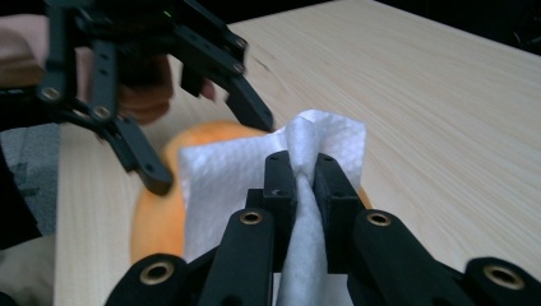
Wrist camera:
<question>Would you say the point at (317, 267) or the wipe at (217, 185) is farther from the camera? Tell me briefly.</question>
<answer>The wipe at (217, 185) is deeper.</answer>
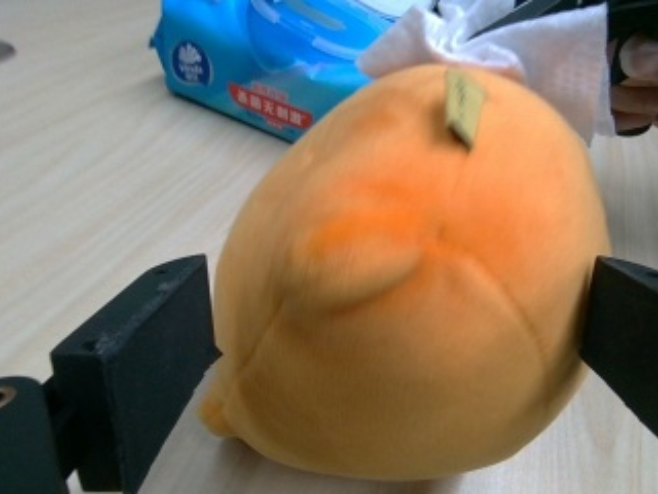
<question>Would you say the plush at (406, 287) or the wipe at (539, 52) is farther from the camera? Tell me briefly.</question>
<answer>The wipe is deeper.</answer>
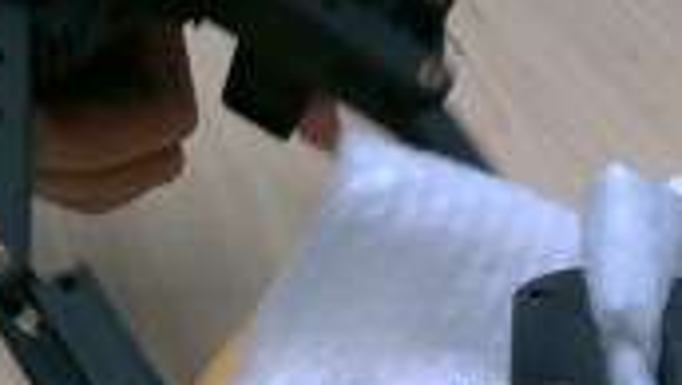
<question>Would you say the wipe at (636, 295) or the point at (469, 228) is farther from the camera? Tell me briefly.</question>
<answer>The point at (469, 228) is deeper.</answer>
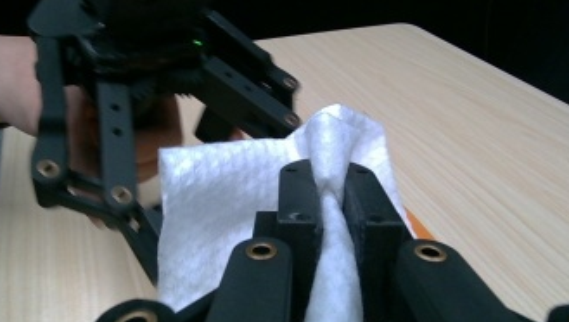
<question>Would you say the point at (566, 44) or the bunched white wipe at (222, 189) is farther from the camera? Tell me briefly.</question>
<answer>The point at (566, 44) is deeper.</answer>
